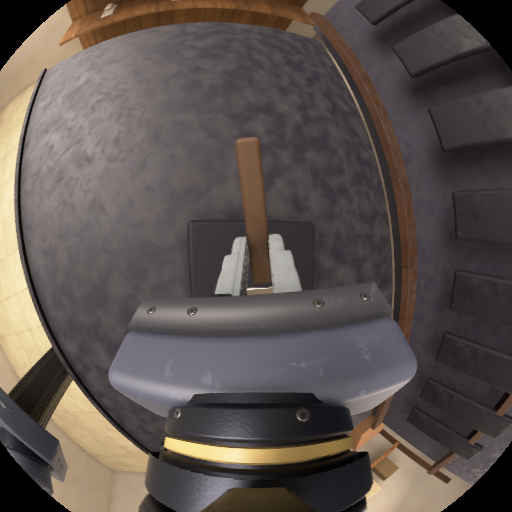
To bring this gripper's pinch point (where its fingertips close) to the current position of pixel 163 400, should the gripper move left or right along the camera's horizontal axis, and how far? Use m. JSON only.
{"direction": "left", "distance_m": 0.031}

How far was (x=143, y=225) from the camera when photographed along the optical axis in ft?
0.983

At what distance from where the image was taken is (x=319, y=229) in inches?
16.46

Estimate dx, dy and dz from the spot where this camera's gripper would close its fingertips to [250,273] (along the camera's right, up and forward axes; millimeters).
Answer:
(-13, -41, 188)

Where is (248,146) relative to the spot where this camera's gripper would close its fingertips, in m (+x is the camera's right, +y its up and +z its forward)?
(-0.008, 0.068, -0.045)

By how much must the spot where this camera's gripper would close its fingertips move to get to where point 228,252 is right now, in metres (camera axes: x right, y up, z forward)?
(-0.051, -0.003, 0.171)

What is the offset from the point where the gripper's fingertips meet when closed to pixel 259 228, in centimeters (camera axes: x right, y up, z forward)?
(0.0, 1.3, -1.3)

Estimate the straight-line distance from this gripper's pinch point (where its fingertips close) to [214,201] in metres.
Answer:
0.212

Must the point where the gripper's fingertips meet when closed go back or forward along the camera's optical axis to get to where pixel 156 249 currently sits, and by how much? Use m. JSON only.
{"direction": "forward", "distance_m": 0.149}

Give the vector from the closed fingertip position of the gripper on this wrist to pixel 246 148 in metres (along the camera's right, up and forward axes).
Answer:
(-0.009, 0.067, -0.045)

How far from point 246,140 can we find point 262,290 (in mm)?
138

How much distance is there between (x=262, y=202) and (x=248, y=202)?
1.1 centimetres

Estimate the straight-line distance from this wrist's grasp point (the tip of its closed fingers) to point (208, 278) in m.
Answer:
0.191

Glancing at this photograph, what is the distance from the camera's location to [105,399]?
0.921ft

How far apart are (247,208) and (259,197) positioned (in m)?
0.013

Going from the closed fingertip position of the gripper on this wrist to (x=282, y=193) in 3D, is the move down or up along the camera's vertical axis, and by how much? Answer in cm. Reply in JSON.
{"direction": "up", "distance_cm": 12.1}

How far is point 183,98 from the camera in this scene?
0.287 metres

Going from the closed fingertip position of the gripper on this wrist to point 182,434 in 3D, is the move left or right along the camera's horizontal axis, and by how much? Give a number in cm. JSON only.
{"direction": "left", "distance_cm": 2.0}

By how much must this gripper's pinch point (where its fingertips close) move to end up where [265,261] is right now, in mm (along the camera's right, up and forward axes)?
(6, -14, 3)

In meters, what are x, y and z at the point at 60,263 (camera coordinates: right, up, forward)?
(-0.398, -0.015, 0.241)
